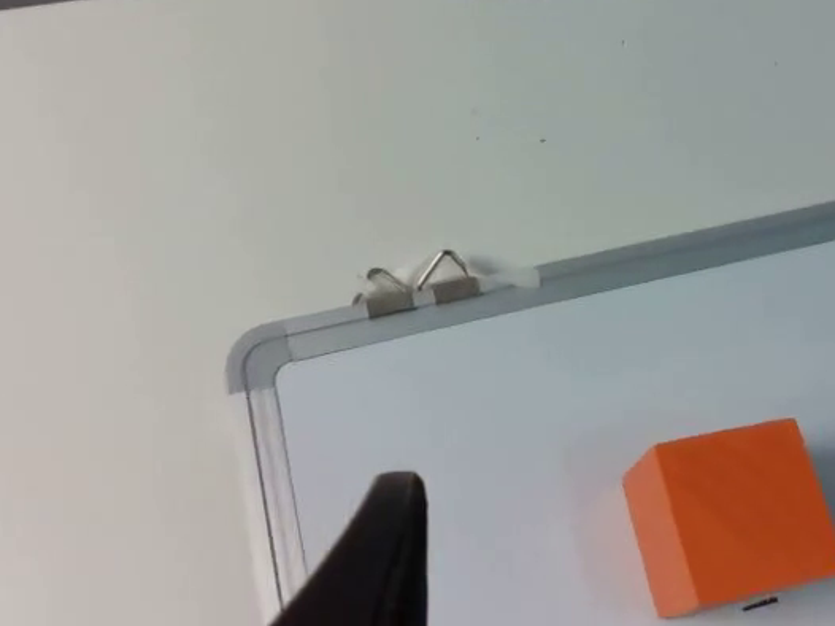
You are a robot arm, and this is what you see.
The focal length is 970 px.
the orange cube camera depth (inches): 12
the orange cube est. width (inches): 3
